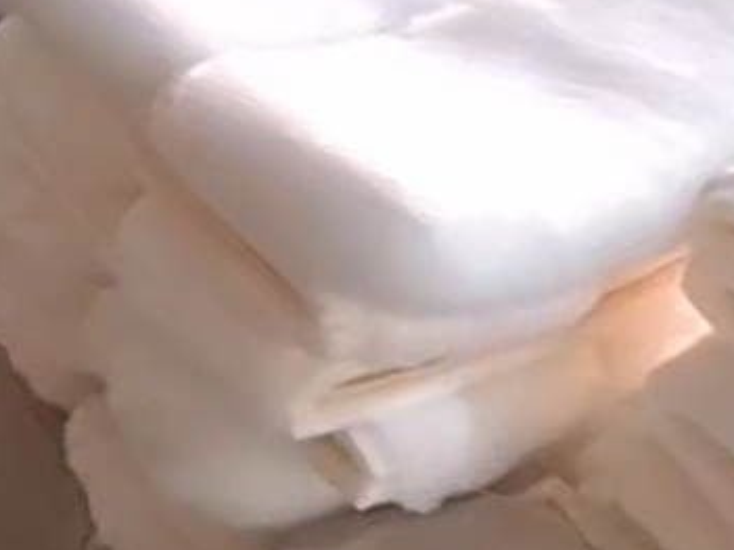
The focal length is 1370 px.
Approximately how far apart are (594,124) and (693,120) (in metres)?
0.056

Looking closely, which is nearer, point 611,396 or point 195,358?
point 195,358

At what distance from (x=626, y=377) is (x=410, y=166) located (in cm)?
28.1

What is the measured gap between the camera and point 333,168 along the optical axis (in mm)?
654

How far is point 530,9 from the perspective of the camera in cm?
85.9

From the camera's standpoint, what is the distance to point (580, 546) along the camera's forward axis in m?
0.819

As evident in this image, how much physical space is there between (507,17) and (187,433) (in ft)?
1.059

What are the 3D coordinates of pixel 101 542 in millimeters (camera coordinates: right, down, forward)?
(-177, 177, 921)

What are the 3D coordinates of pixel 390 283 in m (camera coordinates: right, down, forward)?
(0.011, 0.004, 0.665)

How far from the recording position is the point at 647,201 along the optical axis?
73.8cm

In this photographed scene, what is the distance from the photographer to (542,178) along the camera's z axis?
713 mm

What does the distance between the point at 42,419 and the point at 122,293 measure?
0.623ft

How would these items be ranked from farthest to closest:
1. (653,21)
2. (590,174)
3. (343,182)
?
(653,21) → (590,174) → (343,182)

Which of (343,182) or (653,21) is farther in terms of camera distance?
(653,21)

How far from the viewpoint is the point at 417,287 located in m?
0.666

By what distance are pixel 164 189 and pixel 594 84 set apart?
260 mm

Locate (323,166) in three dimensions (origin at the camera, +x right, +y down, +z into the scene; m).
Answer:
(-0.021, -0.052, 0.655)

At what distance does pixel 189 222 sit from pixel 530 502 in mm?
264

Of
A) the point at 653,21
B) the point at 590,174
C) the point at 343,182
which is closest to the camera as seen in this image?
the point at 343,182

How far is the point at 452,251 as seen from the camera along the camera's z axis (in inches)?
26.08

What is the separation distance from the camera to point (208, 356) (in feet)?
2.592

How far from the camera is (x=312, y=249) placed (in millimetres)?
672

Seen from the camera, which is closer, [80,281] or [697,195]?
[697,195]
